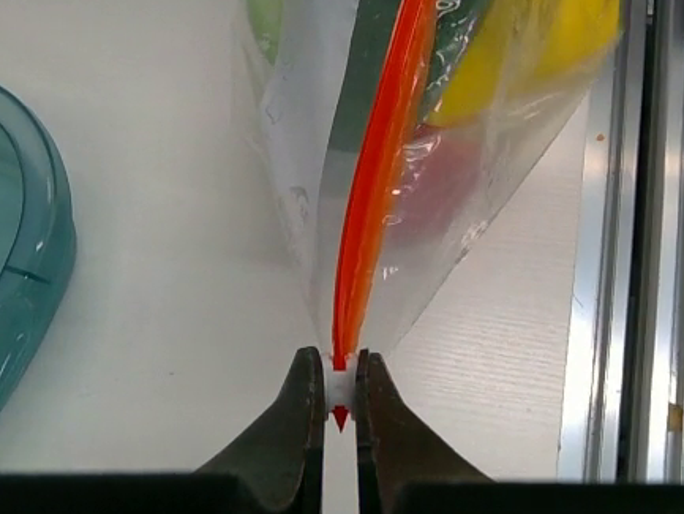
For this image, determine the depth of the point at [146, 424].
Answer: About 13.3 inches
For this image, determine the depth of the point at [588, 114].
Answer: About 14.4 inches
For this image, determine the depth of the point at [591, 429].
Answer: About 12.5 inches
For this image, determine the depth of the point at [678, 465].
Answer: About 12.1 inches
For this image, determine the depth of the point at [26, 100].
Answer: About 15.8 inches
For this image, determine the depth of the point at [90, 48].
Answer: About 16.0 inches
